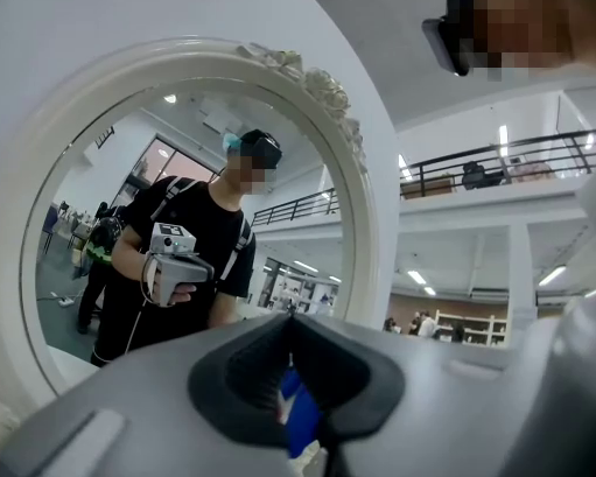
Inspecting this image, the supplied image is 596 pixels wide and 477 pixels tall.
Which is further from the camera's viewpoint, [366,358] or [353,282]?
[353,282]

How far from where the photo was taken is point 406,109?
281.9 cm

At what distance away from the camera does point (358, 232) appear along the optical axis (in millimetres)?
338

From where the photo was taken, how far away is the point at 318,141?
0.975 ft

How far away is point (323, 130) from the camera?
0.274 m

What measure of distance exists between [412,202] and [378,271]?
8.413 feet

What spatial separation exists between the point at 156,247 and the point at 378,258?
0.451 meters

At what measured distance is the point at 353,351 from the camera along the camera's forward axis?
6.7cm

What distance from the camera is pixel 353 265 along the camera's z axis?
343 mm

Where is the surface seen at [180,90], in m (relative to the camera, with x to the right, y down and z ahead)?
(-0.136, -0.173, 0.140)

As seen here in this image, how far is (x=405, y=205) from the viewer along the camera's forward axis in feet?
7.834

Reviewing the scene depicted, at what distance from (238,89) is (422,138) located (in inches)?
185.15

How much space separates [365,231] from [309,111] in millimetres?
238

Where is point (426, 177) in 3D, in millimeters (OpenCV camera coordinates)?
(2155, -979, 2514)

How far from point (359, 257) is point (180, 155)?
639.3 cm

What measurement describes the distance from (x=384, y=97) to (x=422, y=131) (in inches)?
44.08

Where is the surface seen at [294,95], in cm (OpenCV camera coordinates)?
(-0.2, -21.6, 21.8)

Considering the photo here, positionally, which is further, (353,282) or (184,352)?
(353,282)

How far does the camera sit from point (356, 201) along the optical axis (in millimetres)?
329

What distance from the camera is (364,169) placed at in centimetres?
30.6
